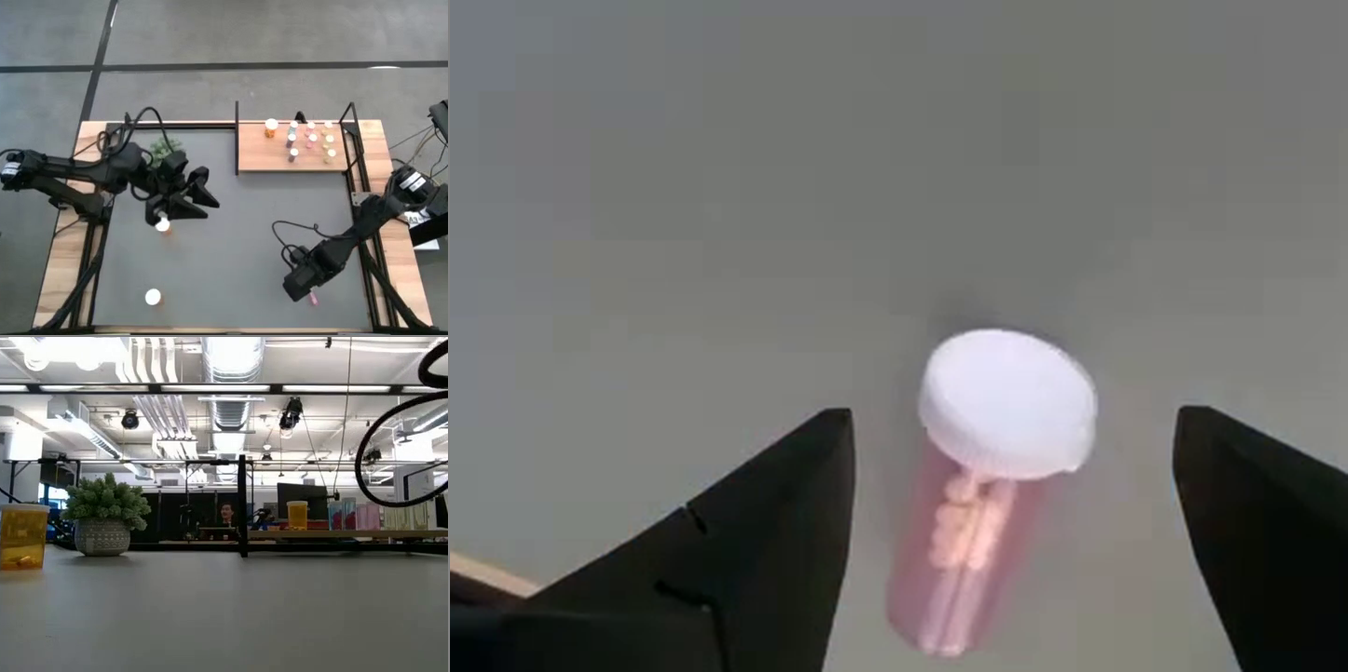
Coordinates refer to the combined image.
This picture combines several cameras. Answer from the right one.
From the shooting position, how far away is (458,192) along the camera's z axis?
0.13 meters

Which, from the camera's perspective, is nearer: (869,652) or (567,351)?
(567,351)

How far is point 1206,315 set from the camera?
116mm

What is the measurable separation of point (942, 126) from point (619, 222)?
0.06 meters

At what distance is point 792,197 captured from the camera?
0.12 metres

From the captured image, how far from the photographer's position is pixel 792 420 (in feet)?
0.48

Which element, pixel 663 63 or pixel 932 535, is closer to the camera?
pixel 663 63

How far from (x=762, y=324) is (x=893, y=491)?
4.4 cm

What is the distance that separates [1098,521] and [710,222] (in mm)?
92

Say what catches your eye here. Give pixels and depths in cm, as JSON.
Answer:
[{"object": "white cap", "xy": [984, 465], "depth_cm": 11.2}]

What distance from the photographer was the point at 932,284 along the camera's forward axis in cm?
12.2

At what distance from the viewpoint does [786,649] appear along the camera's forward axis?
0.257 feet

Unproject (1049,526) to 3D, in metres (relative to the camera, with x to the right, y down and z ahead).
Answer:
(0.030, 0.038, 0.151)

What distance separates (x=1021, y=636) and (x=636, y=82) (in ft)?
0.46

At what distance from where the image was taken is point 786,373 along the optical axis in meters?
0.14

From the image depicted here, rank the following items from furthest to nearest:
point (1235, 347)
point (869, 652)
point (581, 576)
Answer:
1. point (869, 652)
2. point (1235, 347)
3. point (581, 576)

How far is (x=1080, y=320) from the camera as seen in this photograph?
4.76 inches

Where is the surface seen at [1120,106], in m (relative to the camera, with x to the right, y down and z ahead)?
(0.030, -0.031, 0.100)
